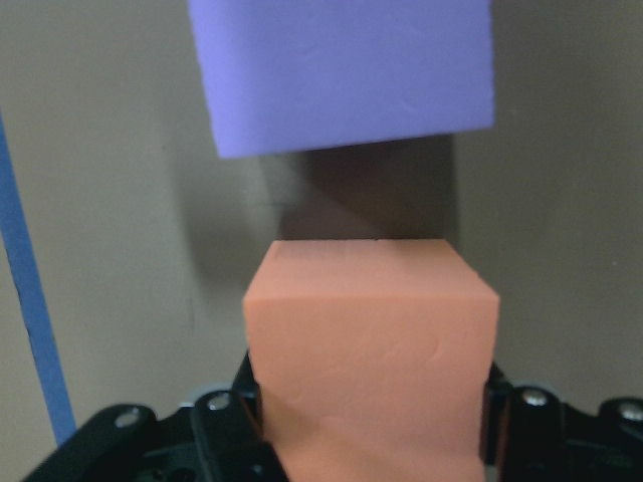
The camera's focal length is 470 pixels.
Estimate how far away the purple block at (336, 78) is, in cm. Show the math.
Physical size ~ 6.0 cm
Edges: (203, 78), (492, 78)
Size in the image = 492 - 203 = 289 px
Distance = focal length * physical size / size in the image = 470 * 6.0 / 289 = 9.8 cm
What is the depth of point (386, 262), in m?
0.143
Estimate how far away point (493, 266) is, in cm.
17.3
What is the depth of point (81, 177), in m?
0.163
